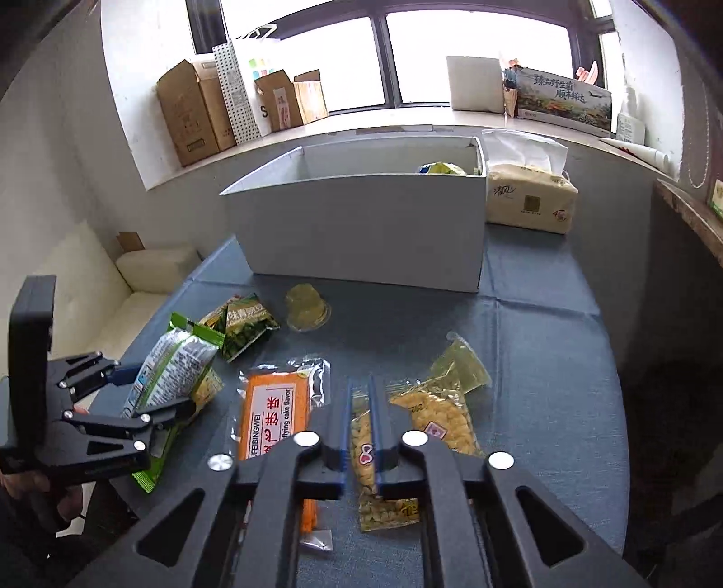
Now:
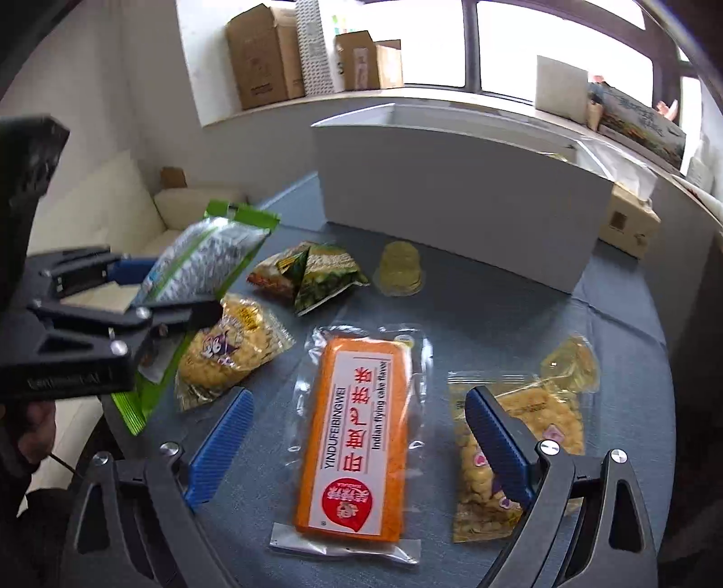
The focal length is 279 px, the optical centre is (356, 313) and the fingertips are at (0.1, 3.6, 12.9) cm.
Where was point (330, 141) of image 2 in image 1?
[237, 208]
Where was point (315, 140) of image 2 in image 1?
[225, 208]
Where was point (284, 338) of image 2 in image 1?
[217, 382]
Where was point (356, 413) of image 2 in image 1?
[269, 433]
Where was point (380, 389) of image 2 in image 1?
[285, 411]
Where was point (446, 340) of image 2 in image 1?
[350, 361]
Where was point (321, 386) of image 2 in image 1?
[244, 415]
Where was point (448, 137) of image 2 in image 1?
[336, 182]
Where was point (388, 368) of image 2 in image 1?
[292, 394]
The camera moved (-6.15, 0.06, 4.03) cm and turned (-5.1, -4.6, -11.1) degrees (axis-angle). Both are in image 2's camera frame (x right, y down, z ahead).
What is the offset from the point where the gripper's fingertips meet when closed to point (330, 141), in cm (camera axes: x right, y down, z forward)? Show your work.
Same point in image 1: (237, 208)
Lens distortion: too large to triangulate
Depth ≈ 23.9 cm
Right of the camera ≈ -2.6 cm
Down from the camera ≈ -17.1 cm
From the fingertips = (right, down, depth) - fingertips = (-2.6, -17.1, 23.9) - (0.1, 3.6, 12.9) = (-2.7, -20.7, 11.0) cm
Is that point where the fingertips would close? no
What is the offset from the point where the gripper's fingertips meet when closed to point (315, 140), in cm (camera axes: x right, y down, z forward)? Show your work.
Same point in image 1: (225, 208)
Lens distortion: too large to triangulate
Depth ≈ 24.6 cm
Right of the camera ≈ -4.2 cm
Down from the camera ≈ -17.9 cm
From the fingertips = (right, down, depth) - fingertips = (-4.2, -17.9, 24.6) - (0.1, 3.6, 12.9) = (-4.3, -21.5, 11.7) cm
Is that point where the fingertips would close? no
